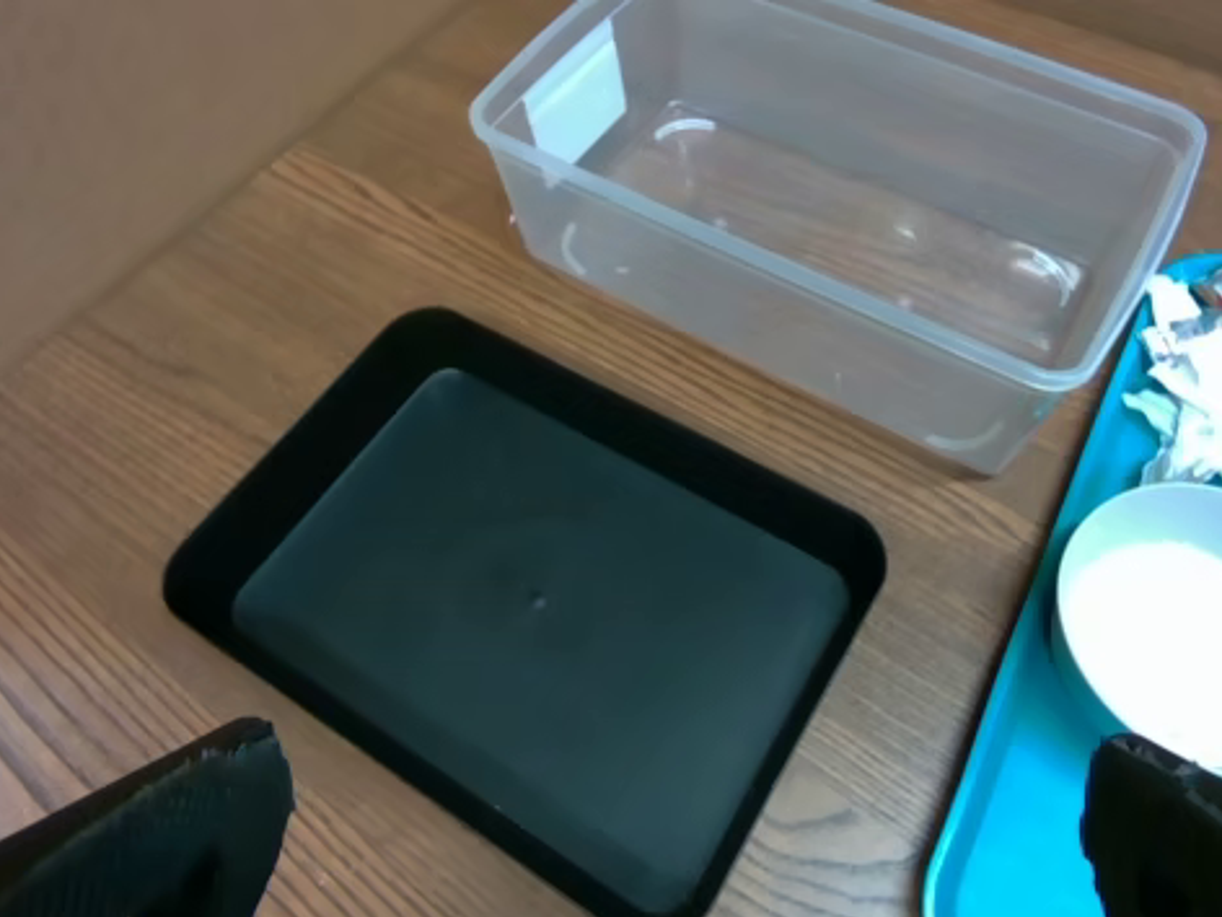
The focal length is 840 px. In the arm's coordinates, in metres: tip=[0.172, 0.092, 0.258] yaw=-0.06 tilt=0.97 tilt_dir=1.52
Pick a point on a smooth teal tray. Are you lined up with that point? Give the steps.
Smooth teal tray: at (1010, 882)
Spot straight below the gripper: (692, 893)
Error right in the image ≈ 0.124 m
Error up in the image ≈ 0.004 m
Image right, in the arm's axes = (cos(yaw), sin(yaw)) = (cos(-0.06), sin(-0.06)) = (0.998, -0.060)
Image up, in the arm's axes = (-sin(yaw), cos(yaw)) = (0.060, 0.998)
Move = error right · image right + error up · image up = 0.124 · (0.998, -0.060) + 0.004 · (0.060, 0.998) = (0.124, -0.003) m
Target = tip + move = (0.172, 0.092) + (0.124, -0.003) = (0.296, 0.089) m
Distance to move = √(0.124² + (-0.003)²) = 0.124 m
Lined up (within 0.02 m)? 0.124 ≥ 0.02, so no
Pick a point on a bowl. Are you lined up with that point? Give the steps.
Bowl: at (1179, 514)
Spot straight below the gripper: (692, 893)
Error right in the image ≈ 0.210 m
Error up in the image ≈ 0.146 m
Image right, in the arm's axes = (cos(yaw), sin(yaw)) = (cos(-0.06), sin(-0.06)) = (0.998, -0.060)
Image up, in the arm's axes = (-sin(yaw), cos(yaw)) = (0.060, 0.998)
Move = error right · image right + error up · image up = 0.210 · (0.998, -0.060) + 0.146 · (0.060, 0.998) = (0.218, 0.133) m
Target = tip + move = (0.172, 0.092) + (0.218, 0.133) = (0.390, 0.225) m
Distance to move = √(0.218² + 0.133²) = 0.255 m
Lined up (within 0.02 m)? 0.255 ≥ 0.02, so no
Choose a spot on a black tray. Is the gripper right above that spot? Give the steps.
Black tray: at (550, 597)
Spot straight below the gripper: (692, 893)
Error right in the image ≈ -0.067 m
Error up in the image ≈ 0.122 m
Image right, in the arm's axes = (cos(yaw), sin(yaw)) = (cos(-0.06), sin(-0.06)) = (0.998, -0.060)
Image up, in the arm's axes = (-sin(yaw), cos(yaw)) = (0.060, 0.998)
Move = error right · image right + error up · image up = -0.067 · (0.998, -0.060) + 0.122 · (0.060, 0.998) = (-0.060, 0.126) m
Target = tip + move = (0.172, 0.092) + (-0.060, 0.126) = (0.112, 0.218) m
Distance to move = √((-0.060)² + 0.126²) = 0.140 m
Lined up (within 0.02 m)? 0.140 ≥ 0.02, so no
